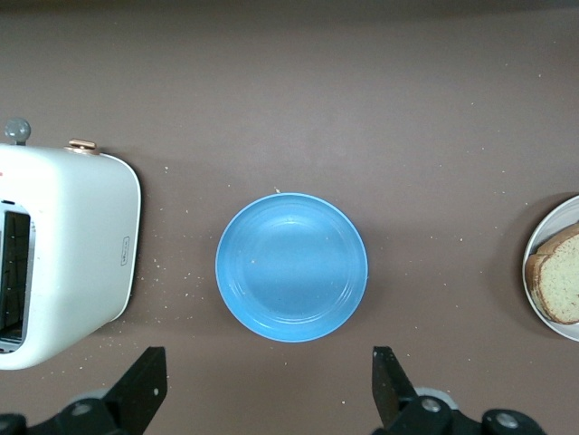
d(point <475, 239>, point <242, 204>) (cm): 31.5
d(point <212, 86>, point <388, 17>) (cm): 24.2
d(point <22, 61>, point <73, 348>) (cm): 40.7
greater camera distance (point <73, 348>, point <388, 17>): point <73, 348>
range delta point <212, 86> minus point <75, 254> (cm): 11.1
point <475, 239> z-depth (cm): 46.3
